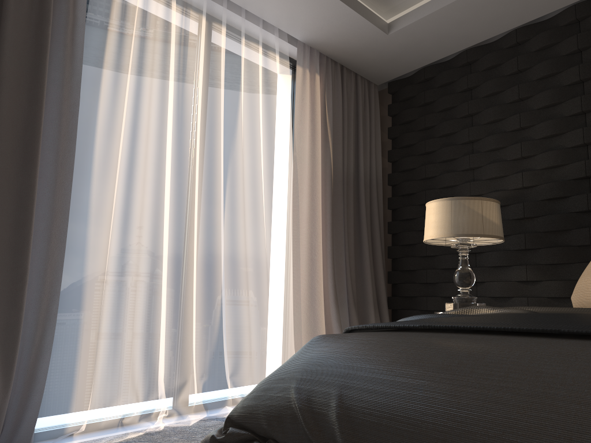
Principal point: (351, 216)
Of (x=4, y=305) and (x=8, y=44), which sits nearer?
(x=4, y=305)

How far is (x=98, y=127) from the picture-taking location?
98.2 inches

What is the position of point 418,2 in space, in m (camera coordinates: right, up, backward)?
(0.46, 1.47, -3.47)

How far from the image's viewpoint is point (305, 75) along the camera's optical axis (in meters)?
3.66

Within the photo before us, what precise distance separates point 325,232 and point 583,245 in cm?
166

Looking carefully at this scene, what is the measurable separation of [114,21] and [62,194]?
0.98 m

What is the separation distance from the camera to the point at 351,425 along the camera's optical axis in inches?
41.9

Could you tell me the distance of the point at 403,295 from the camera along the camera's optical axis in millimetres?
3893

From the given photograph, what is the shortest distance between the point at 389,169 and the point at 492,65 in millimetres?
1197

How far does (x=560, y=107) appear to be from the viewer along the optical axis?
10.4ft

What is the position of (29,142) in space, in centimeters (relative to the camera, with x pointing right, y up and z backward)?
(-135, 31, -212)

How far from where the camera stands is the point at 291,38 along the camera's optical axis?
3.71m

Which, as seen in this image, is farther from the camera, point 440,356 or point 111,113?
point 111,113

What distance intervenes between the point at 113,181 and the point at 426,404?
207 cm

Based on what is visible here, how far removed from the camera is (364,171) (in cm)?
413

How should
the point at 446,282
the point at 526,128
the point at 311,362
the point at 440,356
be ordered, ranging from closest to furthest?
the point at 440,356
the point at 311,362
the point at 526,128
the point at 446,282

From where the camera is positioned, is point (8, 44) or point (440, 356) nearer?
point (440, 356)

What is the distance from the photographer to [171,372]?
106 inches

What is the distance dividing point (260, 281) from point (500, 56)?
2228 millimetres

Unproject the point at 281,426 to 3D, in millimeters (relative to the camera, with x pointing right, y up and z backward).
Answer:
(-170, -510, -1232)

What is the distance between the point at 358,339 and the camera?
1.33 meters

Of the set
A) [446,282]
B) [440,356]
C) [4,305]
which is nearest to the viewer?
[440,356]

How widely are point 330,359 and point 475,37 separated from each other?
9.74ft
